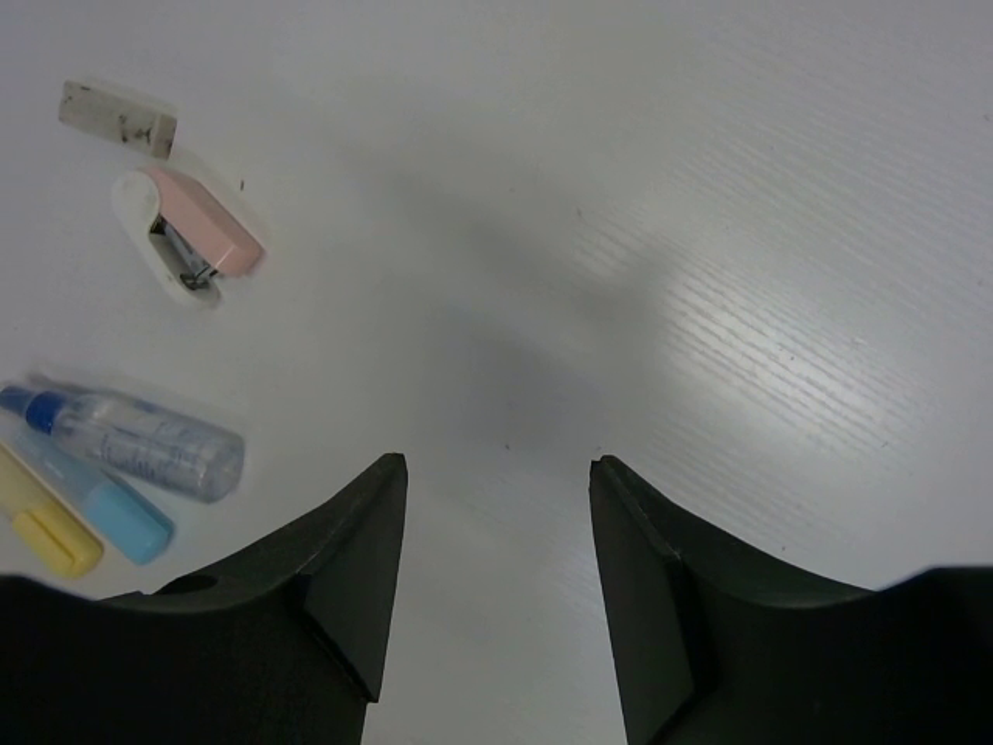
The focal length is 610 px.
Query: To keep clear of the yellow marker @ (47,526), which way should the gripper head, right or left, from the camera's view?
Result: right
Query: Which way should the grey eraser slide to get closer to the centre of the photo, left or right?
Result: right
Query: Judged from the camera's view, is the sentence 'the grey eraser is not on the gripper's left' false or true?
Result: false
